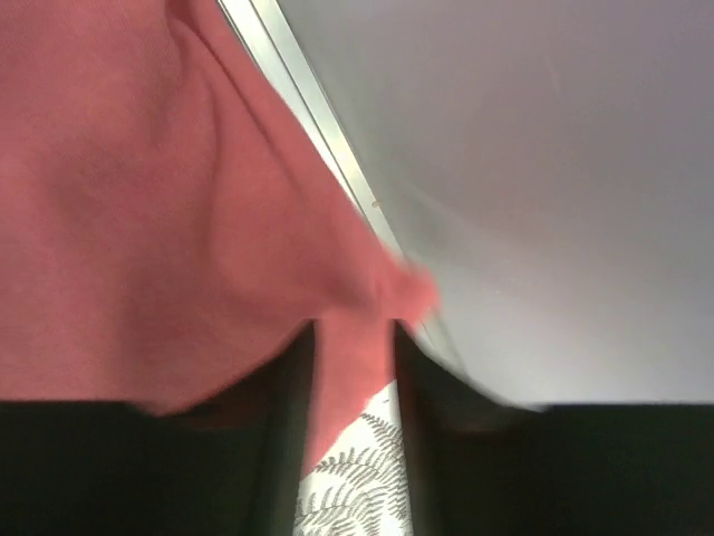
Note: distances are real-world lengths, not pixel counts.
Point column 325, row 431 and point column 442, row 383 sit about 125 millimeters from each other.
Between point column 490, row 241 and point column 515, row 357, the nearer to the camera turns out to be point column 490, row 241.
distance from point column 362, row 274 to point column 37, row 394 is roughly 115 millimeters
